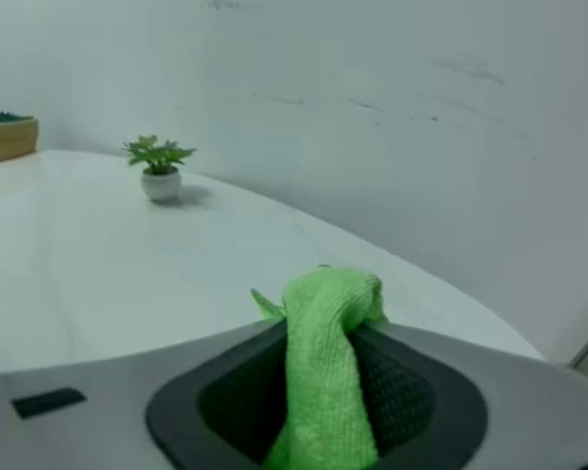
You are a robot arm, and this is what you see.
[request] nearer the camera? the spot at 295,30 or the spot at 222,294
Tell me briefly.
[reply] The spot at 222,294.
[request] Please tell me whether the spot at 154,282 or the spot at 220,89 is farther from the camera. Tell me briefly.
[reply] That's the spot at 220,89.
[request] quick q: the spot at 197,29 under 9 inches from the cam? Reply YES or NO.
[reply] NO
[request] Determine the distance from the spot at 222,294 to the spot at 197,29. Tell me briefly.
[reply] Just about 17.3 inches.
